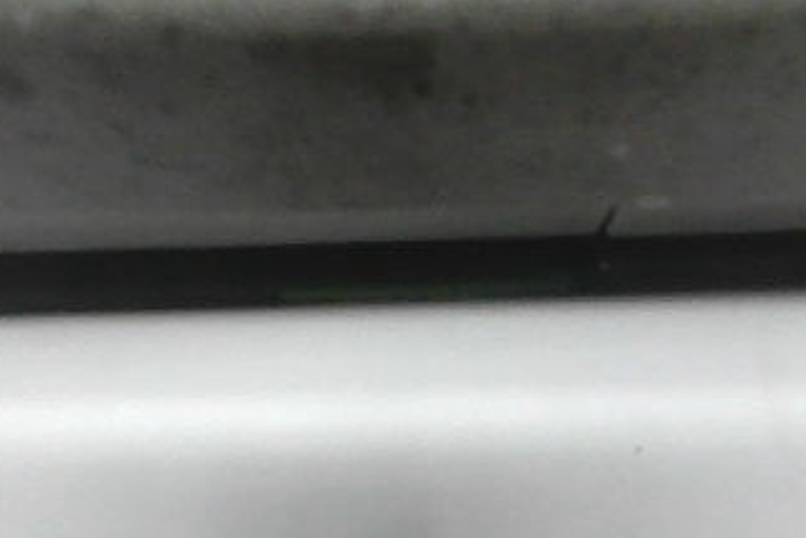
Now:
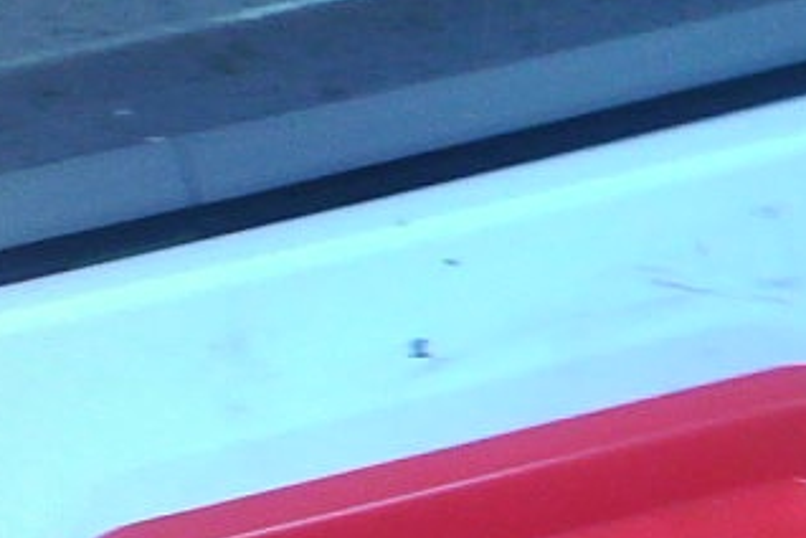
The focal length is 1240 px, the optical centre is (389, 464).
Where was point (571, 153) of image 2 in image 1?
out of view
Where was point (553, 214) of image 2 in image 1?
out of view
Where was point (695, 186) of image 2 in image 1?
out of view
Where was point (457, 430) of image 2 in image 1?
out of view
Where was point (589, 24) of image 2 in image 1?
out of view
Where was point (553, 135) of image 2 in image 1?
out of view
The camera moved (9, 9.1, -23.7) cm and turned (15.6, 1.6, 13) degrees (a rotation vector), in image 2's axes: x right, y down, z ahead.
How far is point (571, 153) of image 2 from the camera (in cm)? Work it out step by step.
In image 1: out of view, so can't triangulate
Depth: about 44.6 cm
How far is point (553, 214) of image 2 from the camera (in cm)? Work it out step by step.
In image 1: out of view, so can't triangulate
Depth: about 43.6 cm
